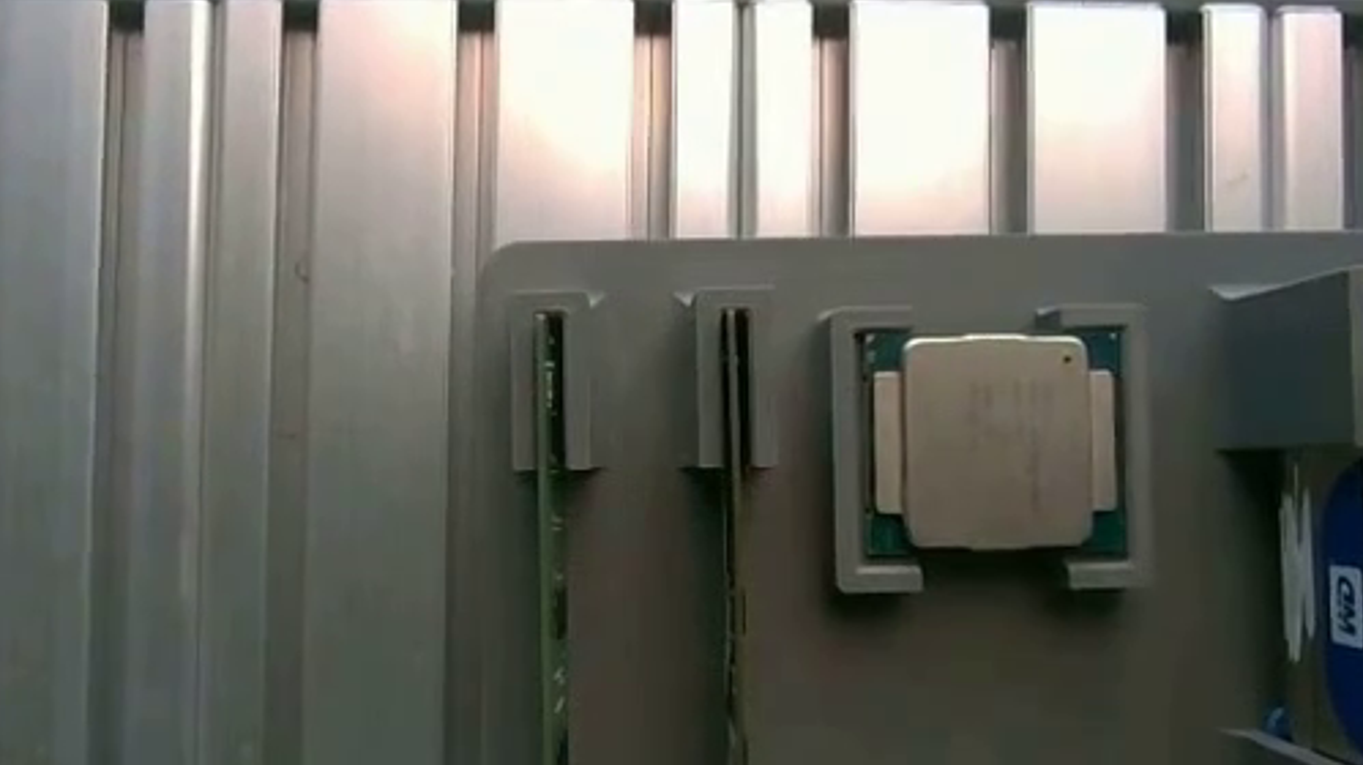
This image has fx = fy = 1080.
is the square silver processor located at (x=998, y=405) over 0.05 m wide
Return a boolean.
false
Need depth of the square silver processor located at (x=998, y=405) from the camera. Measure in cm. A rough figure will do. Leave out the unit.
22
